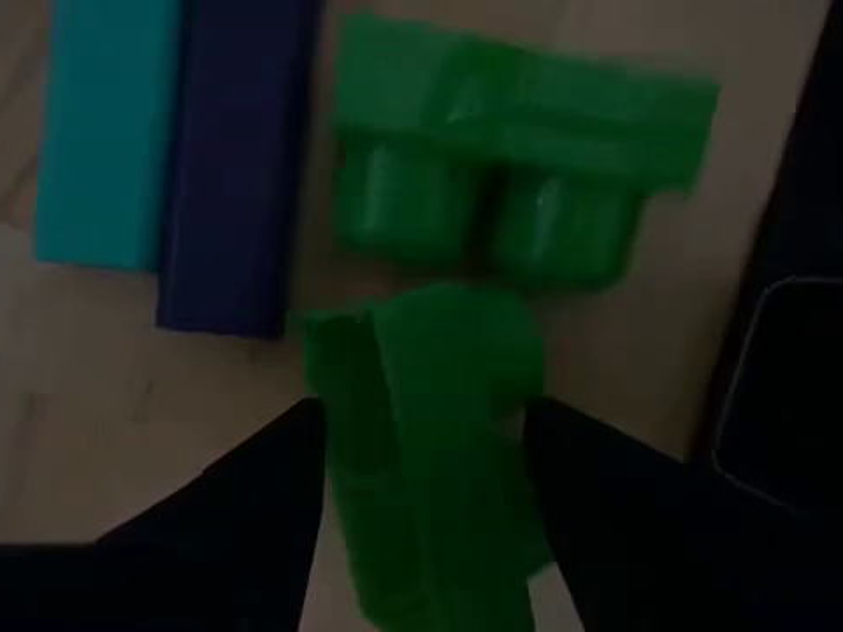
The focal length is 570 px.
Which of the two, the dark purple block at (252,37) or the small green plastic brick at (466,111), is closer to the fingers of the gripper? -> The small green plastic brick
